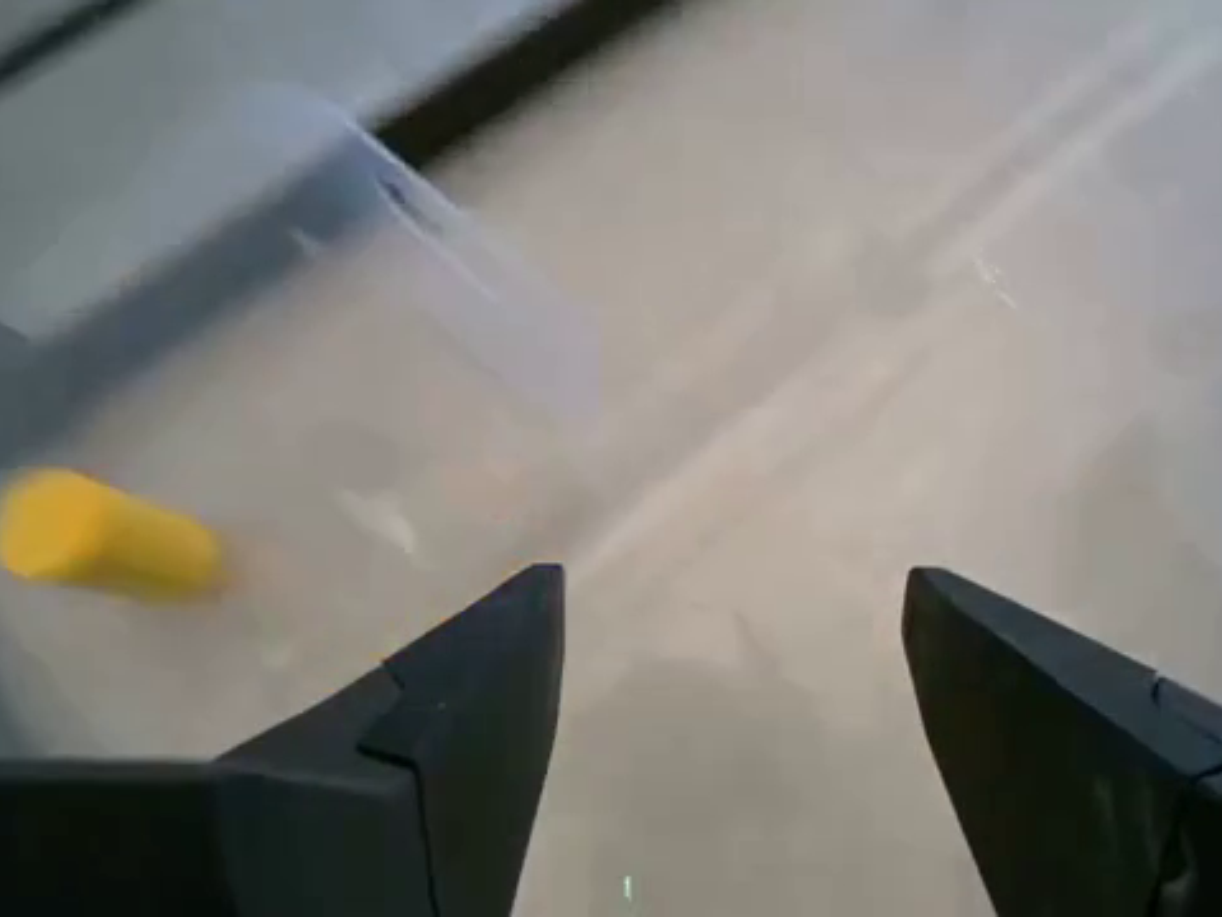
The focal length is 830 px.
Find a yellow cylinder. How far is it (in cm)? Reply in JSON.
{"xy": [77, 536], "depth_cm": 21.6}
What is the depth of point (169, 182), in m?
0.319
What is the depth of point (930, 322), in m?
0.296
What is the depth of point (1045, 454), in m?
0.282
